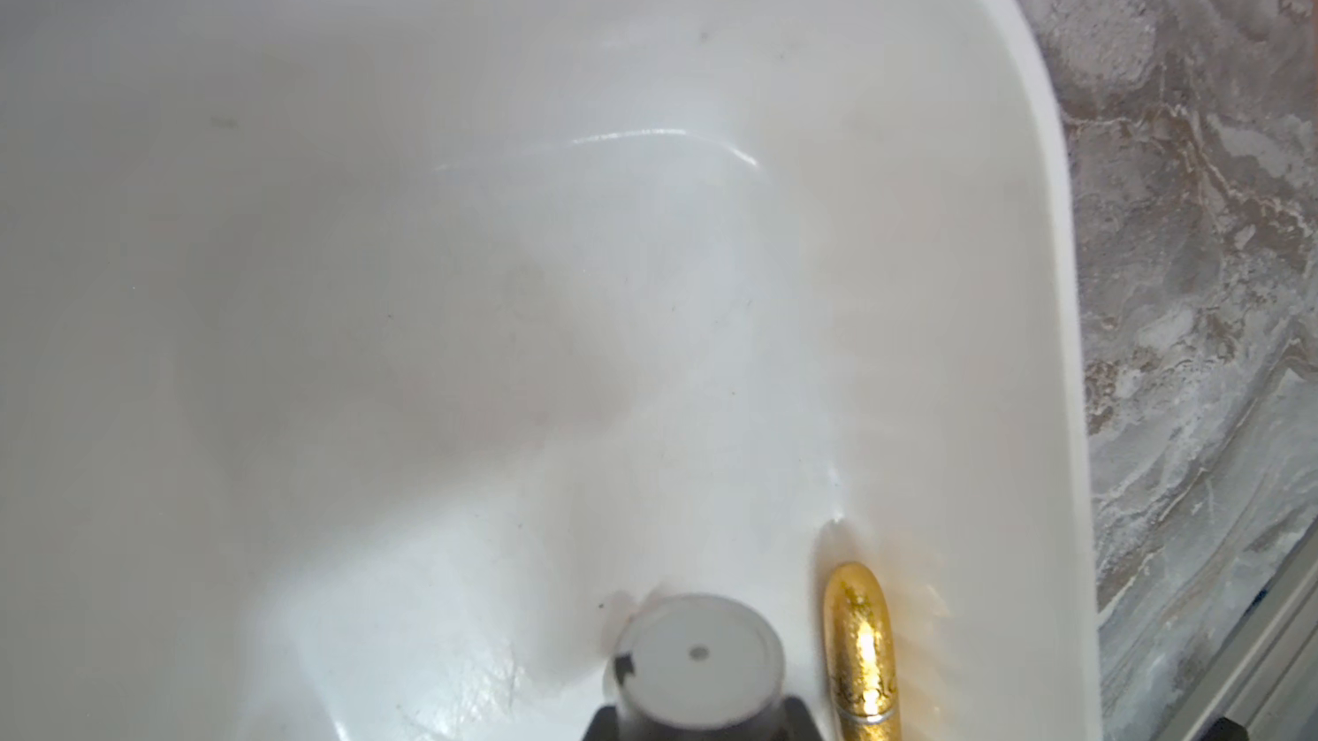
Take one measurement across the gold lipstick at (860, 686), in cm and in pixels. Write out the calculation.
True size ≈ 1.9 cm
Edge pixels: (830, 690), (896, 683)
Size in the image = √((896 - 830)² + (690 - 683)²) = 66 px
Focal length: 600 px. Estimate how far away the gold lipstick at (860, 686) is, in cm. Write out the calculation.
Distance = focal length × true size / size in the image = 600 × 1.9 / 66 = 17.3 cm
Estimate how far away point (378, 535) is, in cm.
11.8
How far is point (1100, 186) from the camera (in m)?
0.21
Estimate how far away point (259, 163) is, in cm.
10.0
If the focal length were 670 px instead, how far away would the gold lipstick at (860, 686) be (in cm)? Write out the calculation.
Distance = focal length × true size / size in the image = 670 × 1.9 / 66 = 19.3 cm
